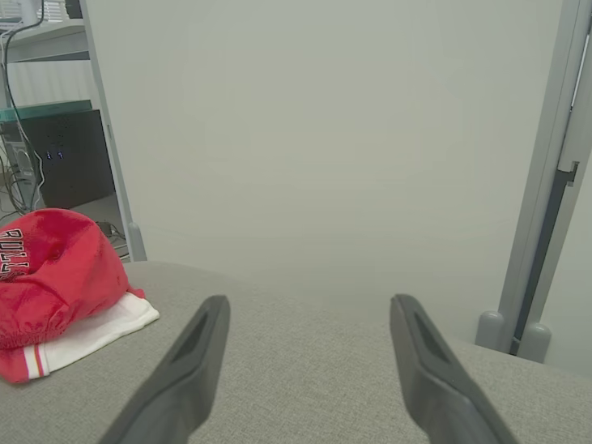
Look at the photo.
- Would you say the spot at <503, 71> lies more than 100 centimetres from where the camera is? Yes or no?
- No.
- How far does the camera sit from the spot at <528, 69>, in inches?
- Approx. 22 inches.
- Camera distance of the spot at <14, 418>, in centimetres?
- Approx. 31 centimetres.
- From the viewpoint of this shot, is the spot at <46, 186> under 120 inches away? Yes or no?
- Yes.
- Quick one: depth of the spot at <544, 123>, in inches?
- Approx. 22 inches.
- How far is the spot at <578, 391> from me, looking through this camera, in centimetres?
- Approx. 33 centimetres.
